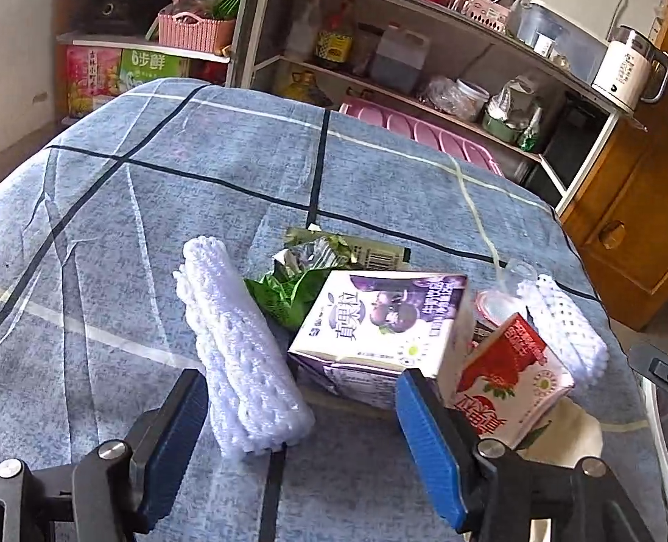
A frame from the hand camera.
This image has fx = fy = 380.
[request] Find the real distance, not the image one, between the spot at pixel <282, 51> and the purple milk carton at <381, 326>. Answer in cm. Roughly is fine.
[reply] Approx. 121cm.
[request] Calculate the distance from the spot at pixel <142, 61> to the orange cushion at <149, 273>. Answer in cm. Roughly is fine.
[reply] Can't see any orange cushion.
[request] Estimate how far from the lens the blue checked tablecloth at <114, 228> is. Answer in cm. Roughly is fine.
[reply] Approx. 21cm.
